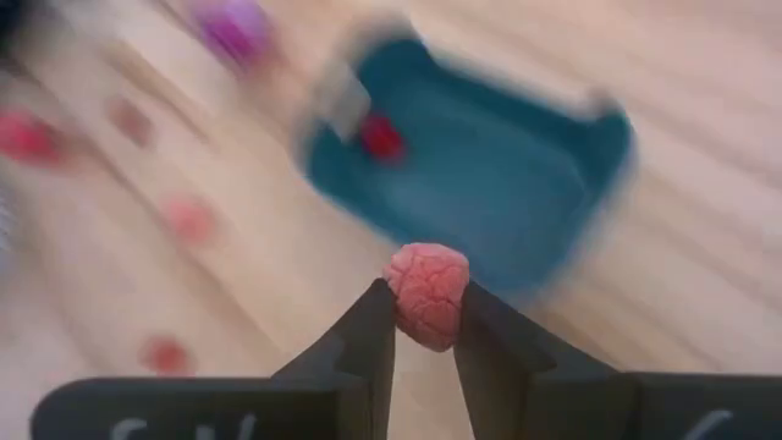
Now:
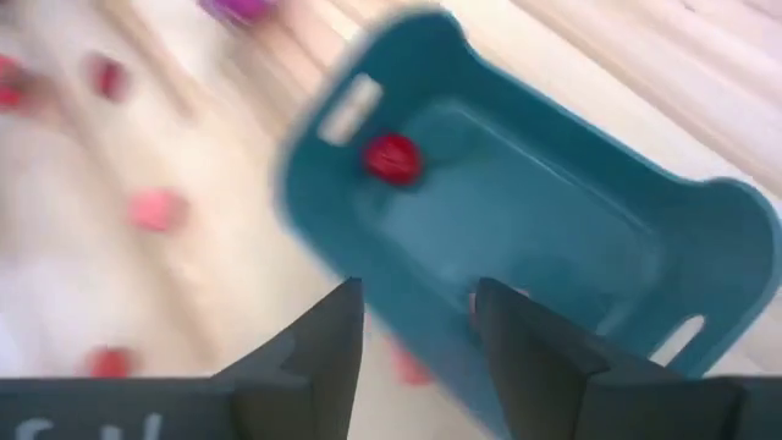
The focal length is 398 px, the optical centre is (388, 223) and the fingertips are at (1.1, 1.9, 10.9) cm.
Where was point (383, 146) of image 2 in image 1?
[377, 136]
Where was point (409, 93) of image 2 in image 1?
[392, 97]
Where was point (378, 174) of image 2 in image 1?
[376, 157]
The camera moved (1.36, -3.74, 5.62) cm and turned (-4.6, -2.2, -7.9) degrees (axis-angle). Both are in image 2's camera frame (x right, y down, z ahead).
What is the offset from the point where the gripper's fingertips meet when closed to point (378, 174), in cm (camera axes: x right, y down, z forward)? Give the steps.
Same point in image 1: (376, 157)
Lens distortion: small
With the camera's turn undone = (376, 157) rotated by (4.6, 2.2, 7.9) degrees = (403, 124)
Disparity in y = 124 - 174 = -50 px
Pixels from centre = 124 - 223 = -99 px
Depth = (focal length * move down - pixels from centre * move ahead) / disparity = (398 * (-3.74) - (-99) * 5.62) / (-50) = (-1488.52 - (-556.38)) / (-50) = -932.14 / (-50) = 18.6 cm
Right of the camera = (x - centre x) * depth / focal length = (378 - 388) * 18.6 / 398 = -0.5 cm
Down from the camera = (y - centre y) * depth / focal length = (174 - 223) * 18.6 / 398 = -2.3 cm
Offset = (right, down, depth) - fingertips = (-0.5, -2.3, 18.6) - (1.1, 1.9, 10.9) = (-1.6, -4.2, 7.7) cm
Between the fingers? no
